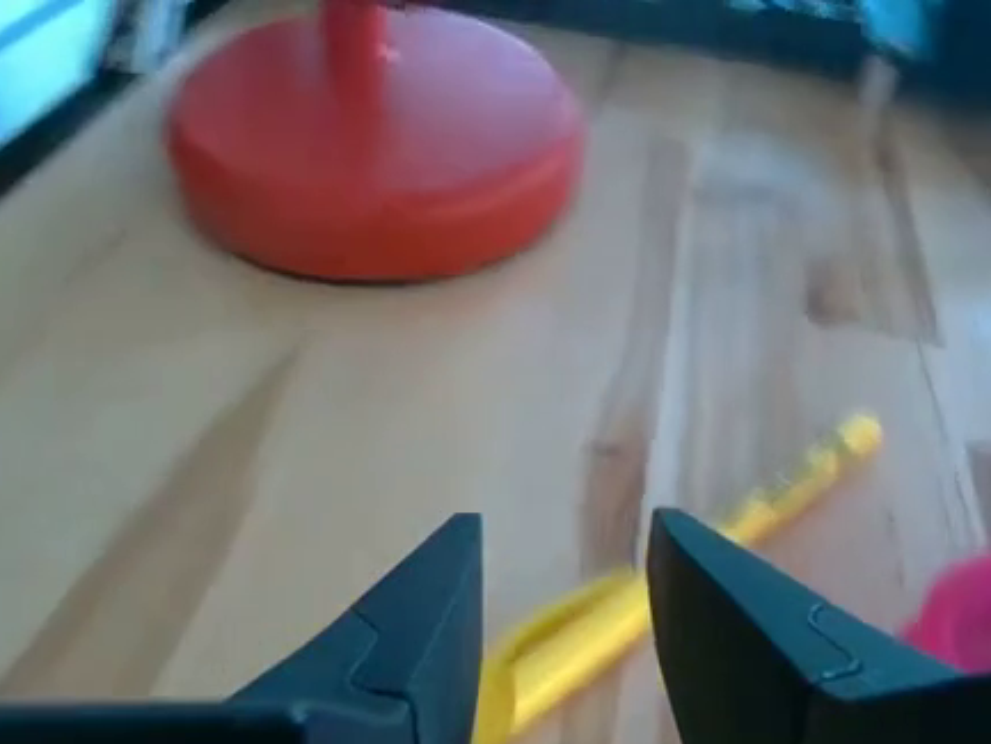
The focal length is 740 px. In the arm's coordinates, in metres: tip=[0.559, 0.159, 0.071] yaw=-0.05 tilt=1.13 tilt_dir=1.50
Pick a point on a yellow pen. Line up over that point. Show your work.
Yellow pen: pixel (598, 635)
Where the gripper would land: (529, 710)
Offset right in the picture ≈ 0.015 m
Offset up in the picture ≈ 0.017 m
Picture right, in the arm's axes = (cos(yaw), sin(yaw)) = (cos(-0.05), sin(-0.05)) = (0.999, -0.050)
Picture up, in the arm's axes = (-sin(yaw), cos(yaw)) = (0.050, 0.999)
Move = offset right × picture right + offset up × picture up = 0.015 × (0.999, -0.050) + 0.017 × (0.050, 0.999) = (0.016, 0.016) m
Target = tip + move = (0.559, 0.159) + (0.016, 0.016) = (0.575, 0.175) m
Length of the move = √(0.016² + 0.016²) = 0.023 m
Lined up to begin with (within 0.02 m)? 0.023 ≥ 0.02, so no
